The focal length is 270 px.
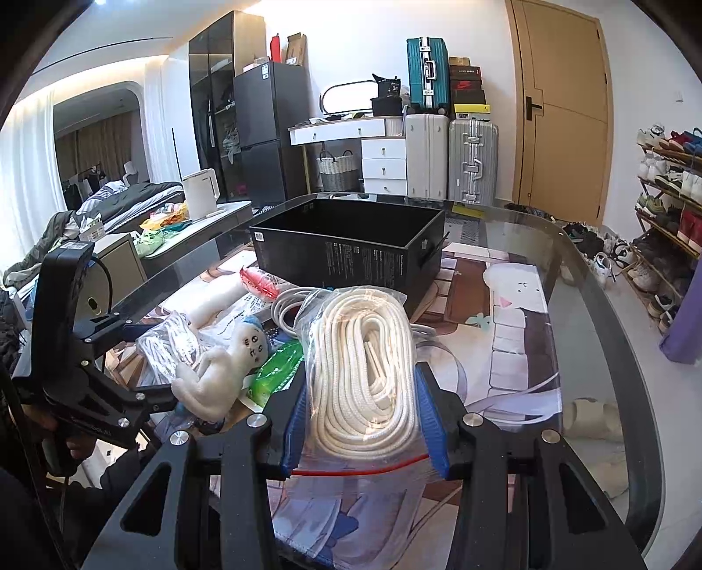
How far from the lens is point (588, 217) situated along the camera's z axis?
1717 millimetres

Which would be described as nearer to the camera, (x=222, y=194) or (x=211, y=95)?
(x=211, y=95)

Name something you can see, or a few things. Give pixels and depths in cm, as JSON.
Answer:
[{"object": "open black box", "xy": [351, 245], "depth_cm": 21.0}]

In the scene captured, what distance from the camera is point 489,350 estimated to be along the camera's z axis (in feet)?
0.663

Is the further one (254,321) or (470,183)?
(470,183)

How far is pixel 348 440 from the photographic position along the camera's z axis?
9.1 cm

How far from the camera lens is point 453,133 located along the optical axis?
147.9 centimetres

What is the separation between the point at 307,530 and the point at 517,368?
0.184 m

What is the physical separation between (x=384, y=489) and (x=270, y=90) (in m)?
2.561

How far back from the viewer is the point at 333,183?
2063 mm

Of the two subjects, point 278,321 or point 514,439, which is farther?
point 278,321

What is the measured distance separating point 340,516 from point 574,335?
0.826ft

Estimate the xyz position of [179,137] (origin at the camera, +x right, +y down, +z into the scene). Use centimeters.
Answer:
(-224.1, -201.3, 220.9)

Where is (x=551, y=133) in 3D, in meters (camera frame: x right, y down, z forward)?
(1.550, -1.409, 1.483)

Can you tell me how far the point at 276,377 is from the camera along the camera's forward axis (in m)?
0.160

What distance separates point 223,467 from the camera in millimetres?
52

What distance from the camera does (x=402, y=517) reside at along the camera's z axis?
107mm

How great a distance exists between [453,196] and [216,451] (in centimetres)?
200.2
